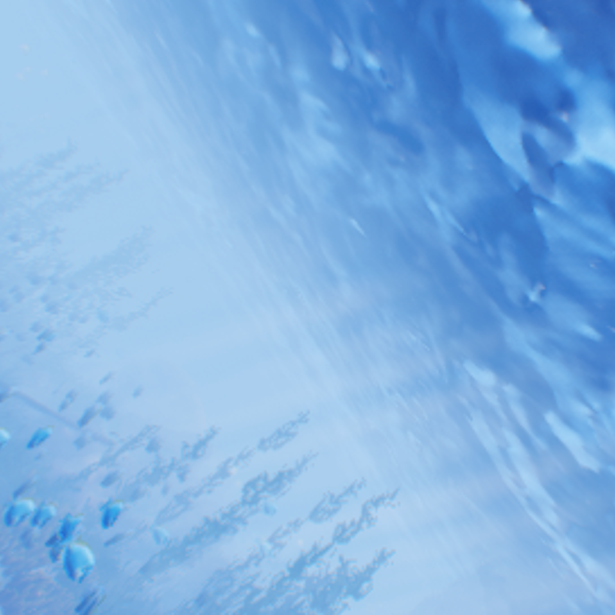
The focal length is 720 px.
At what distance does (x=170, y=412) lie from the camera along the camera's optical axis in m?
50.1

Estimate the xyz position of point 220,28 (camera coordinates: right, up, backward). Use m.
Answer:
(-2.48, 8.65, -23.05)

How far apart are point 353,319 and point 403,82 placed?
1748 centimetres

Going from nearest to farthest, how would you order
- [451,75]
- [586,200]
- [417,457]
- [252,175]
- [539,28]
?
1. [539,28]
2. [586,200]
3. [451,75]
4. [252,175]
5. [417,457]

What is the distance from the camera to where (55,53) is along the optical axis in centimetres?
7734

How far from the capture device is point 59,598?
58.4 feet

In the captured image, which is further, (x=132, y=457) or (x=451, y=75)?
(x=132, y=457)

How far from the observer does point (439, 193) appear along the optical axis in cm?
1585

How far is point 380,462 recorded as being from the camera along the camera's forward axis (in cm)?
5043

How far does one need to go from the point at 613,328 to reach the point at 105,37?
38883 mm

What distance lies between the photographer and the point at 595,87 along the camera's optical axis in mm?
9374

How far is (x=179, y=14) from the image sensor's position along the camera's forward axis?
2636cm

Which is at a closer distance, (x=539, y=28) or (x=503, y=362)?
(x=539, y=28)

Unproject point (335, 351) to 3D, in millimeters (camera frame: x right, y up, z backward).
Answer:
(1838, -2378, -39597)

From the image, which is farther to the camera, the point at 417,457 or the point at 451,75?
the point at 417,457

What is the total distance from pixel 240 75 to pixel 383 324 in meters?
10.0

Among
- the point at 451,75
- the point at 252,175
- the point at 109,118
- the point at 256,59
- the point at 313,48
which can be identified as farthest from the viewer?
the point at 109,118

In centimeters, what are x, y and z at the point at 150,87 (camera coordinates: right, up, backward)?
(-801, 1185, -4056)

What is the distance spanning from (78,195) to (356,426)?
76.2 ft

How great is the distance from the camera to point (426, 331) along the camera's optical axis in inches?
900

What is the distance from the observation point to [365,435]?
4917cm

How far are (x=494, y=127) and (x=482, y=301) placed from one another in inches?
235

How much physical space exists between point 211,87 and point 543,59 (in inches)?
803
